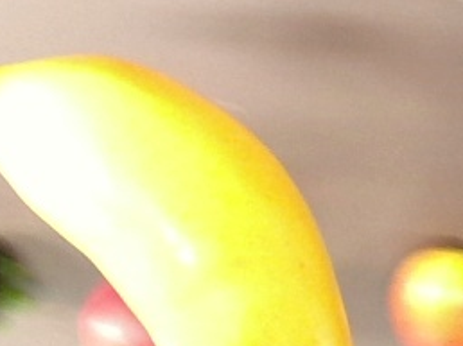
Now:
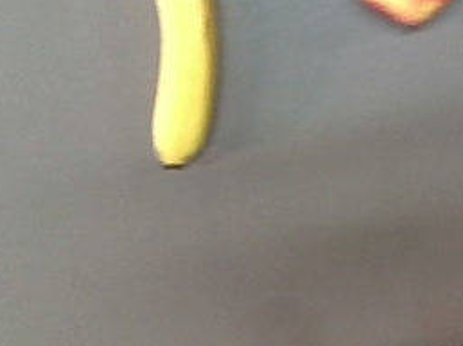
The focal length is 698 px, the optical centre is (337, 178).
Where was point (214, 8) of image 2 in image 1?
out of view
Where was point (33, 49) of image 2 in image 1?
out of view
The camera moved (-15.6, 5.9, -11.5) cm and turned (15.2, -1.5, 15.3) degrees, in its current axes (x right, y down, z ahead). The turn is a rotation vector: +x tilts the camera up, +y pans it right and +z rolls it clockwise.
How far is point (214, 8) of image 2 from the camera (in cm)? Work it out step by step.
Same point in image 1: out of view, so can't triangulate
Estimated depth: about 46.8 cm
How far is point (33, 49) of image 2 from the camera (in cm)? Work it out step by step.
Same point in image 1: out of view, so can't triangulate
Estimated depth: about 48.9 cm
